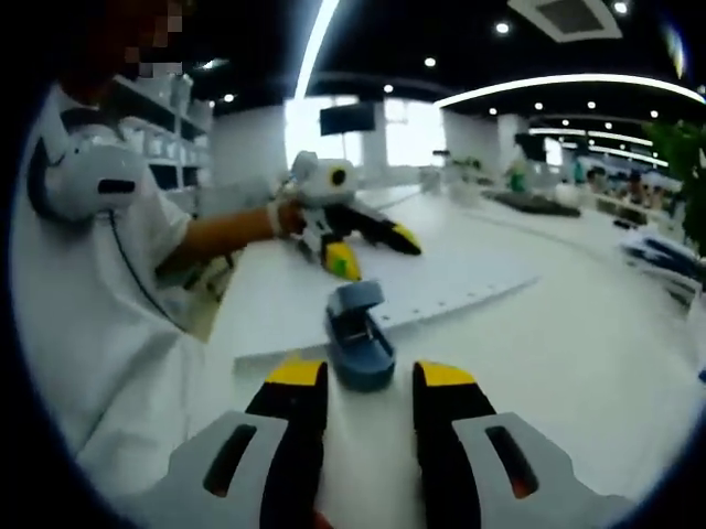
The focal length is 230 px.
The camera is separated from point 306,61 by 2.3 m.
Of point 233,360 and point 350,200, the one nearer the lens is point 233,360.
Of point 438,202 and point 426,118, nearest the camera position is point 438,202.
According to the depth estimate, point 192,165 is 2.1 m from the camera.
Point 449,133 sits 4.5 m from the camera.
